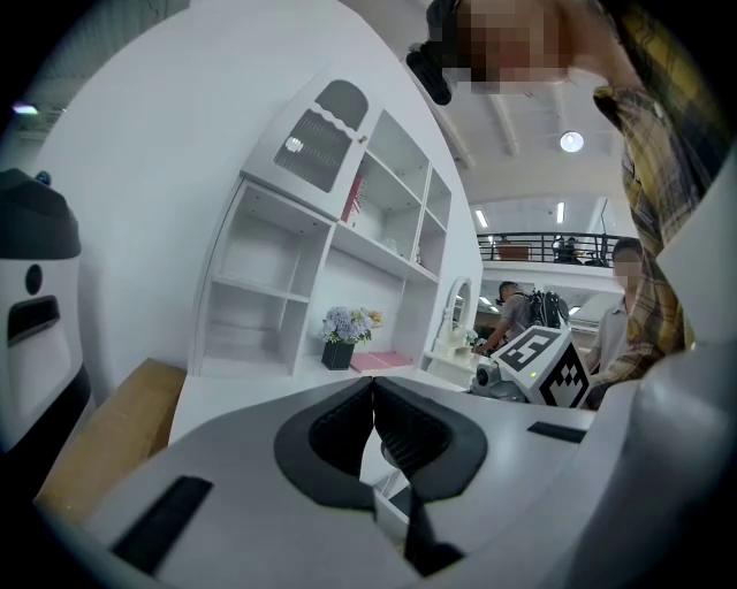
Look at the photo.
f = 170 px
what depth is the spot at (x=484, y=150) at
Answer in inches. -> Somewhere near 154.3in.
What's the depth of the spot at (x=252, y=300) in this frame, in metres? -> Maybe 0.573m.
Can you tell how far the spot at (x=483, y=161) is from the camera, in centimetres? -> About 411.5cm.
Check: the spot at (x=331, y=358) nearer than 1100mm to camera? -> yes
